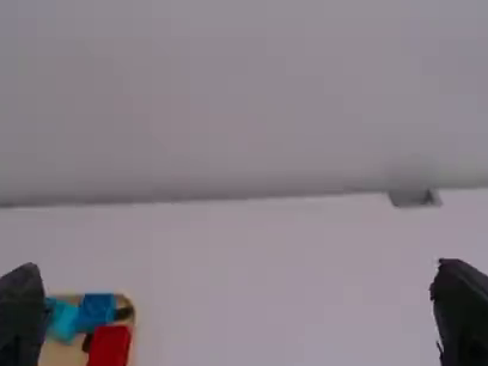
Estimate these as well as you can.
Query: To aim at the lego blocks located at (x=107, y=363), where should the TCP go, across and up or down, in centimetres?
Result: Left 12 centimetres, down 33 centimetres
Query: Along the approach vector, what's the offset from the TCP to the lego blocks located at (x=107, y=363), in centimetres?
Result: Approx. 22 centimetres
